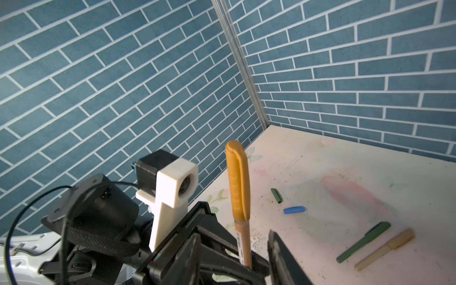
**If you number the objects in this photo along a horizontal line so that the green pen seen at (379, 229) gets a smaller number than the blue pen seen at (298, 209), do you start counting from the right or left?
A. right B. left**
A

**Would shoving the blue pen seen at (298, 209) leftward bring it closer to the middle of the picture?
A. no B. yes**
B

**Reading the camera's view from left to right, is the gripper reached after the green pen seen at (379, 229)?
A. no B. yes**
A

